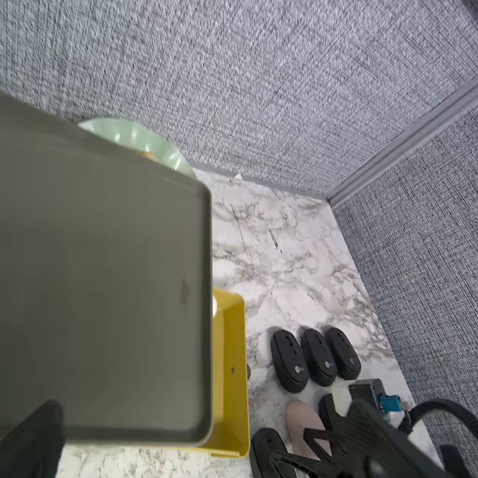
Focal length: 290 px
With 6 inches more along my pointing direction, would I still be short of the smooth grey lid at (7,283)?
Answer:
no
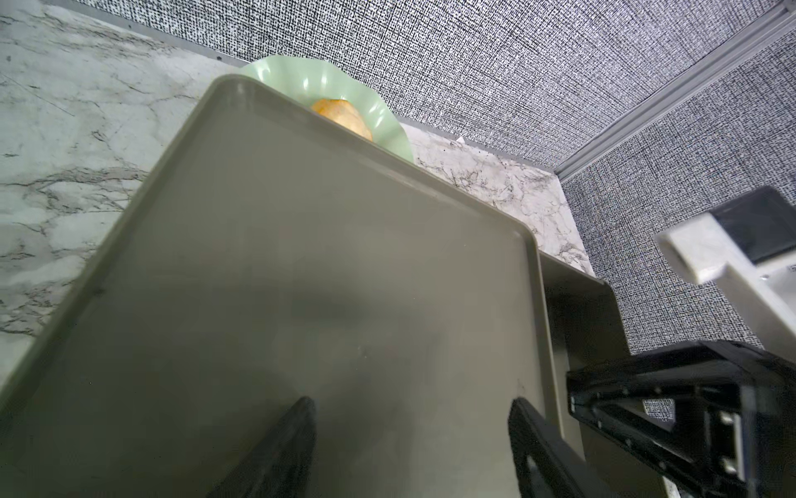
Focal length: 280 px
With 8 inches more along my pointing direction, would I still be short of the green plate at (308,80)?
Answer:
yes
